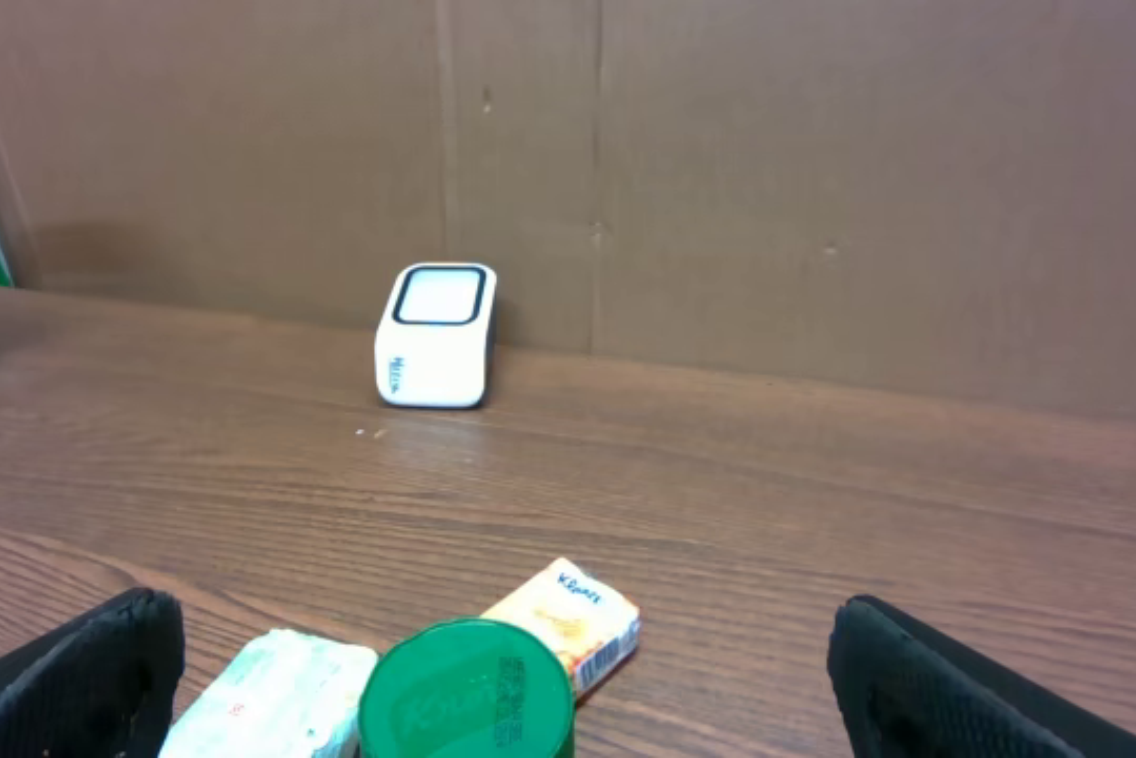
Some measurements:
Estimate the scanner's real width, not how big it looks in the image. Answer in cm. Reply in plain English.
It's about 9.2 cm across.

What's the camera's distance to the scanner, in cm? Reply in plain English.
About 54.1 cm from the camera.

